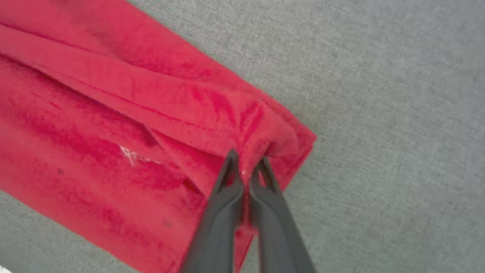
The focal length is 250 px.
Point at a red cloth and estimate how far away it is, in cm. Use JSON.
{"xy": [80, 108], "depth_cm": 14.5}
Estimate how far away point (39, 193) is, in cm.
15.2
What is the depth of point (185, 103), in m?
0.137
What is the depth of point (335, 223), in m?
0.146
